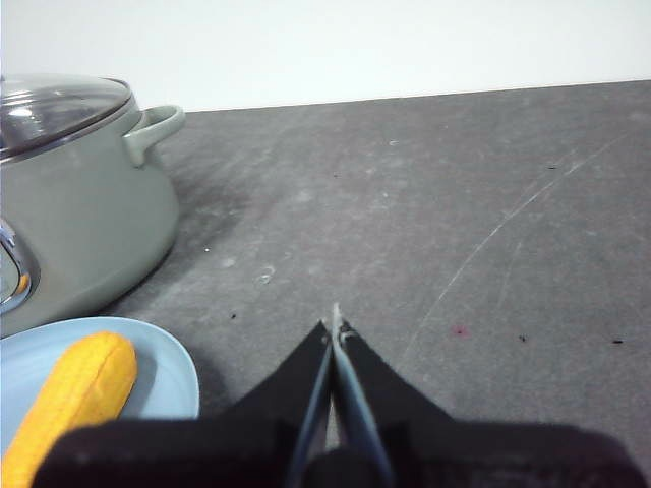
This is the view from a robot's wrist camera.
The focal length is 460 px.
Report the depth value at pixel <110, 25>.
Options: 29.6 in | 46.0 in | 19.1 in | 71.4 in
29.6 in
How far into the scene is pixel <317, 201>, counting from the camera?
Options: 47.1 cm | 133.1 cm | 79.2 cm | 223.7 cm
47.1 cm
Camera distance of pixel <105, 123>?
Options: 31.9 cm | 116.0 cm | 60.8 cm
31.9 cm
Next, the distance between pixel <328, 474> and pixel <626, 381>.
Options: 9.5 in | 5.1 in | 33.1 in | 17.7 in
9.5 in
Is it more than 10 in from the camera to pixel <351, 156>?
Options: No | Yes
Yes
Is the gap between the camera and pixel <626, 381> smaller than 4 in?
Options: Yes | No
No
